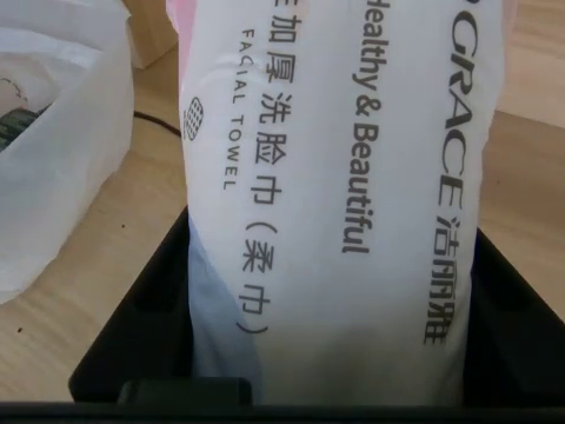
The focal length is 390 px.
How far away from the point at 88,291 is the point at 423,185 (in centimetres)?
28.7

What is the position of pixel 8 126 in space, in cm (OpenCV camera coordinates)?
(-24.5, -7.7, 34.8)

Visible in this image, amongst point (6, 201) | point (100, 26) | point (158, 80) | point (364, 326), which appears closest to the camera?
point (364, 326)

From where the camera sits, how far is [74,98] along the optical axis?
0.265 m

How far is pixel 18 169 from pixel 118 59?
0.117 m

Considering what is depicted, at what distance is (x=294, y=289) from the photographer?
76 mm

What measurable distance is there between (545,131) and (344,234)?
0.462m

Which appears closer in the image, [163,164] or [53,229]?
[53,229]

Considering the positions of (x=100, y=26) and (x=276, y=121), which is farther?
(x=100, y=26)

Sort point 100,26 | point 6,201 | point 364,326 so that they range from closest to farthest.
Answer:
point 364,326, point 6,201, point 100,26

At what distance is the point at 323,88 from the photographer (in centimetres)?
7.6

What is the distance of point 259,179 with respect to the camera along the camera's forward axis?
78mm

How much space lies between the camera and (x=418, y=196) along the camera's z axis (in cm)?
7.5

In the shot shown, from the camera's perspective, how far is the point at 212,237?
0.081m

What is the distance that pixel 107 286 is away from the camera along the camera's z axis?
0.296 metres

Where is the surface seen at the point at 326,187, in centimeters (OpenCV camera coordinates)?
(0.9, -0.5, 7.6)

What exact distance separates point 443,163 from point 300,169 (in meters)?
0.028

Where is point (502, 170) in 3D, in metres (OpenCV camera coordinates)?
(0.229, -0.044, 0.392)

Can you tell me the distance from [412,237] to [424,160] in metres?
0.015

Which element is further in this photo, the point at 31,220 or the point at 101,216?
the point at 101,216

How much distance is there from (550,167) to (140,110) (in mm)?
453

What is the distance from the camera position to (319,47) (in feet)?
0.246

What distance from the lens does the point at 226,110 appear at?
8.1 centimetres
